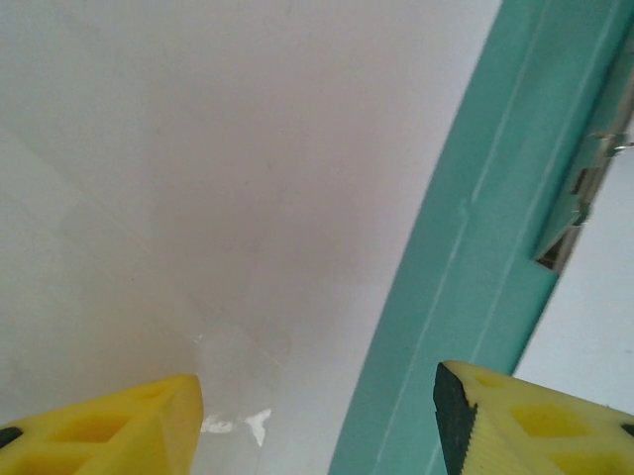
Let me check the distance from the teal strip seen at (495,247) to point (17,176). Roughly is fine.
Just about 13 centimetres.

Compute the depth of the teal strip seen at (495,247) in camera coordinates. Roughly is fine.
Maybe 12 centimetres.

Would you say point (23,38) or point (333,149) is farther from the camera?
Looks like point (333,149).

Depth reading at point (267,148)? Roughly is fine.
Somewhere near 9 centimetres.

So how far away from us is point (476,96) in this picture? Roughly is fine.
It's roughly 10 centimetres from the lens.

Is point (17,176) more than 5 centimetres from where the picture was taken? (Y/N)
Y

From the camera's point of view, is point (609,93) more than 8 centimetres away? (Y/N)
Y

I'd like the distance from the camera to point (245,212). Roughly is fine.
About 9 centimetres from the camera.

